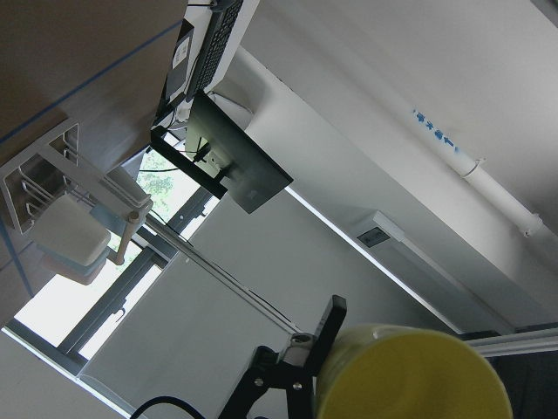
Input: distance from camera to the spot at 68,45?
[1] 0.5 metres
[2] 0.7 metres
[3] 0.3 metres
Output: 1
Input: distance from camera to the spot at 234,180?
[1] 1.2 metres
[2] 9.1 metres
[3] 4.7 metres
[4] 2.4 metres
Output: 1
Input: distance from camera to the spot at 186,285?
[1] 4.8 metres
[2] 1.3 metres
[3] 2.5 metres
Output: 3
